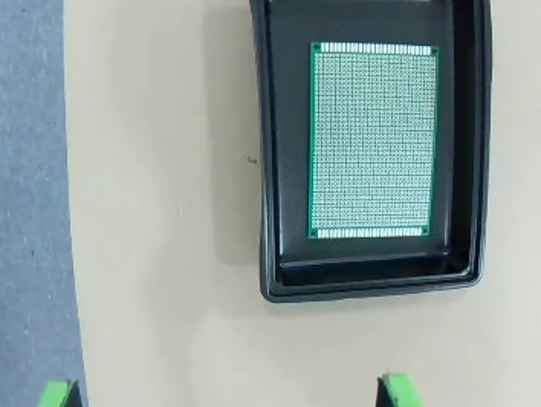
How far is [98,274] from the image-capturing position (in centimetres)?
33.8

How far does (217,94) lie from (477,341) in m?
0.252

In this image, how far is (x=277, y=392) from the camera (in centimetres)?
37.1

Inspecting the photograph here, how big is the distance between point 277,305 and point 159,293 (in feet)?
0.251

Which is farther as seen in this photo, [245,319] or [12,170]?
[12,170]

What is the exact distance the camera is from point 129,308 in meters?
0.346

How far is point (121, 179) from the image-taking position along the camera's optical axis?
1.066 feet

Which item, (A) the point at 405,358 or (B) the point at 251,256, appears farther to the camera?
(A) the point at 405,358

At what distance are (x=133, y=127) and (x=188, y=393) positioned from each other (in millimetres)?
186

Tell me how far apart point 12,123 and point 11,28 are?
21.9 centimetres

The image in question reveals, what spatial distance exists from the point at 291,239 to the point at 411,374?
0.457 ft

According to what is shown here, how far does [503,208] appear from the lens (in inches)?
13.88

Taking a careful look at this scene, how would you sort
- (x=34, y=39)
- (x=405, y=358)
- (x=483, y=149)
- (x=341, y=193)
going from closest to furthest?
(x=483, y=149), (x=341, y=193), (x=405, y=358), (x=34, y=39)

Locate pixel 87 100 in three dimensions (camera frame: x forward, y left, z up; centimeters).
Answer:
(31.1, 10.8, 6.2)

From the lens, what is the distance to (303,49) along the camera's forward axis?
1.030 ft

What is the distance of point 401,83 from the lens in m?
0.324

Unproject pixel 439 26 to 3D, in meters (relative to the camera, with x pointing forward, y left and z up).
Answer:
(0.317, -0.105, 0.108)

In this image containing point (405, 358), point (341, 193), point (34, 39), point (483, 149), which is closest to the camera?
point (483, 149)

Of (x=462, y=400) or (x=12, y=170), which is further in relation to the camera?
(x=12, y=170)

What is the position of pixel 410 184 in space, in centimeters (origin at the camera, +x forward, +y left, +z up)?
(34.0, -8.8, 1.2)

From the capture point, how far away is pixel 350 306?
359 mm

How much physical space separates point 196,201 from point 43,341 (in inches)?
45.57

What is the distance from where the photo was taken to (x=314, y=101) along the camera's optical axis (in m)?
0.322
